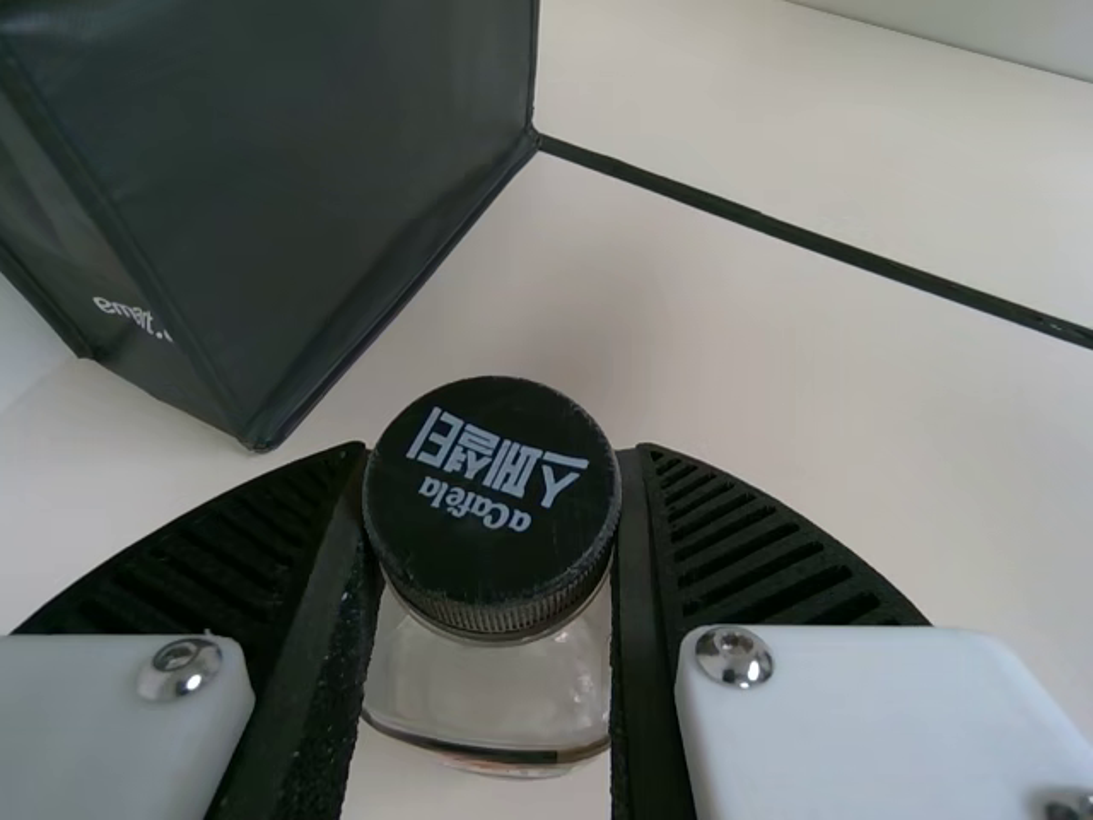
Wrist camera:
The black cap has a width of 0.039 meters.
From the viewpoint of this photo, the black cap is 0.104 meters away.
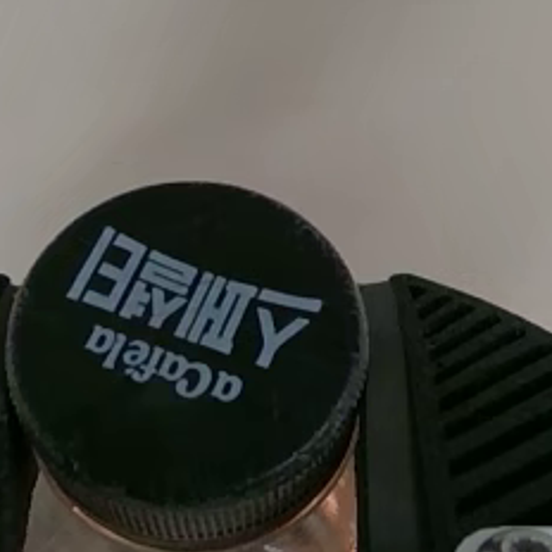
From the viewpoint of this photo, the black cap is 0.102 meters away.
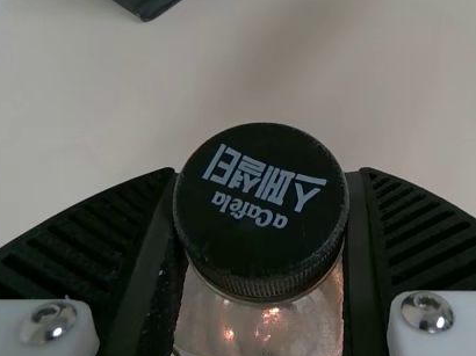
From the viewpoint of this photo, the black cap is 0.104 meters away.
